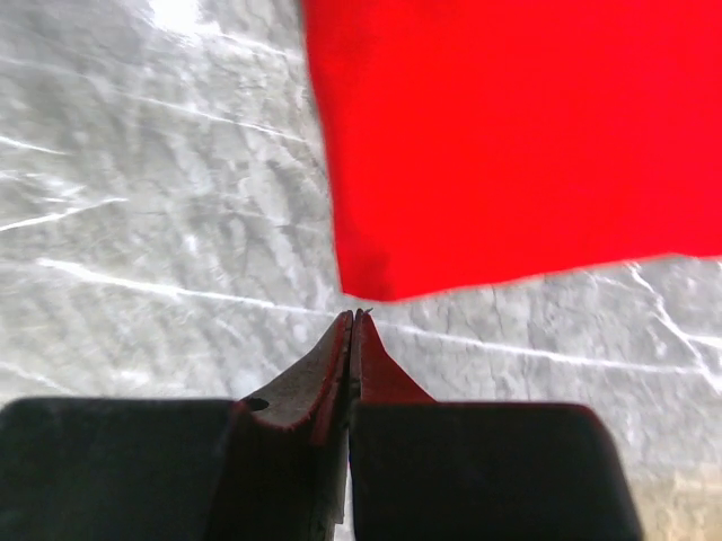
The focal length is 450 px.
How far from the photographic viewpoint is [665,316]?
22.2 centimetres

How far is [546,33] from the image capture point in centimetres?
16.4

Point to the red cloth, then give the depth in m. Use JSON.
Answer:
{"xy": [508, 135], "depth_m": 0.178}

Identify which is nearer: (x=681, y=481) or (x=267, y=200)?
(x=267, y=200)

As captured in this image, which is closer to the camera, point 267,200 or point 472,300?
point 267,200

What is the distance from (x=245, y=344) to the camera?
0.211m

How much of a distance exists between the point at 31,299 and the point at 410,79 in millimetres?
188

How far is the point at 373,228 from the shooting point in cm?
19.0

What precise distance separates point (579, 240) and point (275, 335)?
147mm

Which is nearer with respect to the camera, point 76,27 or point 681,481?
point 76,27

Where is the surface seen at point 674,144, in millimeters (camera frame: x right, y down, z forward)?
(128, -52, 184)

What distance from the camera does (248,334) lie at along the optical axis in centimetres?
20.9

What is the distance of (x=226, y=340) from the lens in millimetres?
210

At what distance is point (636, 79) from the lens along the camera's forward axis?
17.3 centimetres

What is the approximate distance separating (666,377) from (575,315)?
0.239ft

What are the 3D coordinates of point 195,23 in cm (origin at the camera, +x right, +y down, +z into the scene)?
(-6.2, -8.7, 15.6)

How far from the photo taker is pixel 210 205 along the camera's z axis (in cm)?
18.3

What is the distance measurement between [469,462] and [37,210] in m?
0.209
